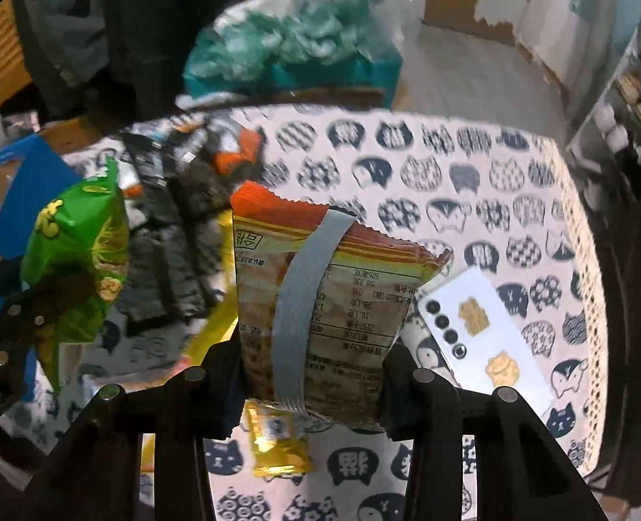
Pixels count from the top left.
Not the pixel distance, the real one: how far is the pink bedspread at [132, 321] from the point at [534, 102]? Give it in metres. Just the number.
not found
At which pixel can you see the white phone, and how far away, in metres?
[483, 339], 0.214 meters
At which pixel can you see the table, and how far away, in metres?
[464, 168], 0.272 meters
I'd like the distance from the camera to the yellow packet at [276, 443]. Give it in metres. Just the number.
0.169
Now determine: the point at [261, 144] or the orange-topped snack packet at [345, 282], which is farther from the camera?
point at [261, 144]
